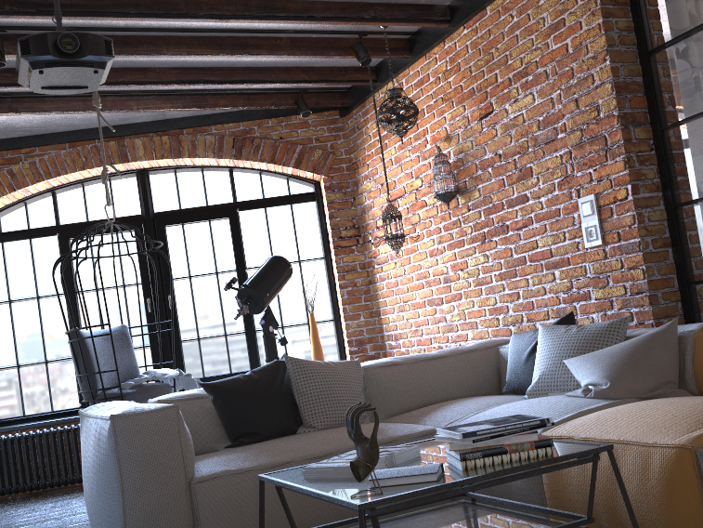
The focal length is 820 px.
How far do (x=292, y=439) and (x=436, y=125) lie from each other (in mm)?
2690

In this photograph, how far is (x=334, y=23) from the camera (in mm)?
4824

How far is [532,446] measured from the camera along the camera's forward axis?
216 cm

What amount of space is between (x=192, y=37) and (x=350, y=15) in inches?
37.7

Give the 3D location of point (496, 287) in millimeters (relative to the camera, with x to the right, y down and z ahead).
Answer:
(879, 145, 5027)

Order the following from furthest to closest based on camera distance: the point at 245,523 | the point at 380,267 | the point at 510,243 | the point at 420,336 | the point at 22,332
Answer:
the point at 22,332 → the point at 380,267 → the point at 420,336 → the point at 510,243 → the point at 245,523

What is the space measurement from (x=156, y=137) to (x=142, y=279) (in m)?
1.15

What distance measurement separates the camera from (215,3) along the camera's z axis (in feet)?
14.8

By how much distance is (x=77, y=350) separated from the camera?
4.84 metres

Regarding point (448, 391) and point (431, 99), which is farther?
point (431, 99)

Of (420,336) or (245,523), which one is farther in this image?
(420,336)

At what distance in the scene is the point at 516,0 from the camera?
4606 mm

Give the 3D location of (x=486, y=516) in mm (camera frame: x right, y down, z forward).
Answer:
(410, 767, 2489)

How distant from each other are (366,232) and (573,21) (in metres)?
2.72

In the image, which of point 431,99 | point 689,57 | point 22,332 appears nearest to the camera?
point 689,57

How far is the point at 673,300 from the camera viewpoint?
397cm

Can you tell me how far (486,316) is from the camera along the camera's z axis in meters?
5.16

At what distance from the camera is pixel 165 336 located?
261 inches

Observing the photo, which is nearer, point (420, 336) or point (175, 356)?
point (420, 336)

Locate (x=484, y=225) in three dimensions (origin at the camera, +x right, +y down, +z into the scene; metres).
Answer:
(0.81, -0.23, 5.08)

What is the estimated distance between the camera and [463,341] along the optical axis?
542 cm

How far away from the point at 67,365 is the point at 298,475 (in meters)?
42.2

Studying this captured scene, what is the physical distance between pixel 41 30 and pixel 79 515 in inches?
109
